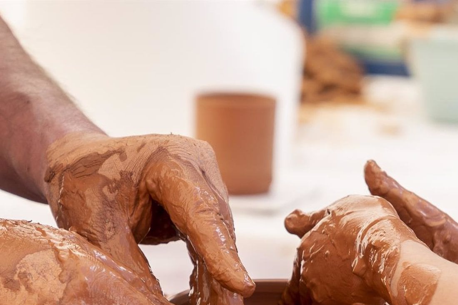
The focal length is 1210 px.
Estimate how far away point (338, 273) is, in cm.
66.8
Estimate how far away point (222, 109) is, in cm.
134.8
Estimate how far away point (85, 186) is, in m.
0.697
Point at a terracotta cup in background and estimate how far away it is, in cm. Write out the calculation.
Position in the image: (239, 138)
Edges: (223, 93), (259, 193)
Apparent size = √((259 − 223)² + (193 − 93)²) = 106 px
Real size ≈ 12.0 cm
Depth = focal length × real size / apparent size = 1210 × 12.0 / 106 = 137.0 cm
